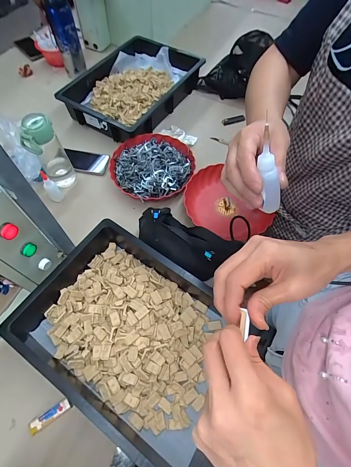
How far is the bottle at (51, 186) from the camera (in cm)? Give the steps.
Endpoints: (40, 171), (61, 200)
Real size: about 9.8 cm
Size in the image = sqrt((61 - 40)^2 + (200 - 171)^2) = 36 px
Focal length: about 260 px
Distance = focal length * real size / size in the image = 260 * 9.8 / 36 = 70.8 cm
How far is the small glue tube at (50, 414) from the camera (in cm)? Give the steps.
Endpoints: (29, 430), (69, 402)
Real size: about 9.4 cm
Size in the image = sqrt((69 - 29)^2 + (430 - 402)^2) = 49 px
Distance = focal length * real size / size in the image = 260 * 9.4 / 49 = 49.9 cm
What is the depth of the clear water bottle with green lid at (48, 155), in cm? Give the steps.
Endpoints: (27, 114), (64, 188)
Real size: about 22.1 cm
Size in the image = sqrt((64 - 27)^2 + (188 - 114)^2) = 83 px
Distance = focal length * real size / size in the image = 260 * 22.1 / 83 = 69.2 cm
